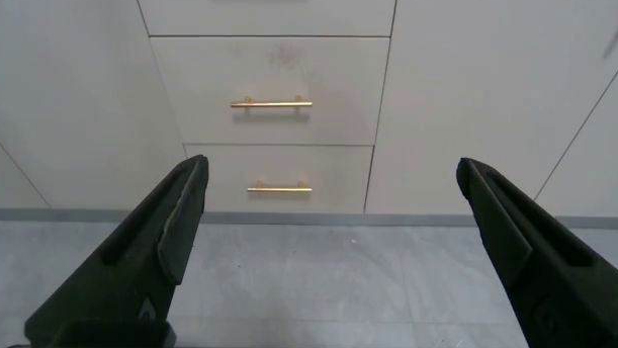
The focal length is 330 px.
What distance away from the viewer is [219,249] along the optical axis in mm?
925

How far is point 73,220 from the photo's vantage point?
100.5 cm

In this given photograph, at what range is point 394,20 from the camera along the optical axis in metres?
0.54

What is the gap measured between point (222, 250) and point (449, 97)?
2.263 ft

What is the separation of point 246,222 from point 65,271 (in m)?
0.50

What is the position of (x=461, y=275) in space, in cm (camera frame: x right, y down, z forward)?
(39.7, 26.5, 85.4)

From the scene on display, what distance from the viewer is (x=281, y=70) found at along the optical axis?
1.970 feet

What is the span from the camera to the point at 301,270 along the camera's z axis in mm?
880

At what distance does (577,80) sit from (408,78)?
31.9 centimetres

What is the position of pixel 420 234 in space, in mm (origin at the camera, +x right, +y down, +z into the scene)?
(315, 171, 934)

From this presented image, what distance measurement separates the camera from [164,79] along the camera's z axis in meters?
0.62

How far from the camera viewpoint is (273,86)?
624 mm

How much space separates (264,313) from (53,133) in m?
0.63

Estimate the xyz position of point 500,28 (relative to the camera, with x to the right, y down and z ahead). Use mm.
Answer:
(317, -241, 544)

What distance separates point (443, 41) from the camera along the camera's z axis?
0.56 m

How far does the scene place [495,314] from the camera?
2.641 ft

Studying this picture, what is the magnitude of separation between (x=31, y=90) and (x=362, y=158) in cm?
68.3

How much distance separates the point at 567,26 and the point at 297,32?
17.62 inches

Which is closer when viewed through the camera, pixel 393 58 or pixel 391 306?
pixel 393 58

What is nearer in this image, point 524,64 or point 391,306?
point 524,64
